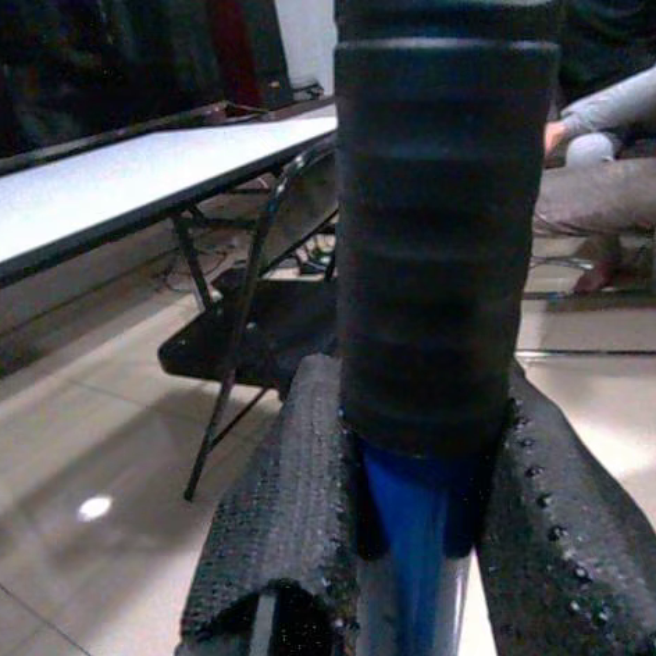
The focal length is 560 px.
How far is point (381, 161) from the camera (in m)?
0.060
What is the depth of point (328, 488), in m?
0.062
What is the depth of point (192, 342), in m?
1.020
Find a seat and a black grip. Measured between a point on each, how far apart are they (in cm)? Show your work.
Seat: pixel (252, 337), depth ≈ 87.2 cm
Black grip: pixel (444, 82), depth ≈ 5.6 cm
Offset across the image ≈ 19.6 cm
Depth offset = 87.2 − 5.6 = 81.6 cm
Straight-line distance = √(offset across the image² + depth offset²) = √(19.6² + 81.6²) = 83.9 cm
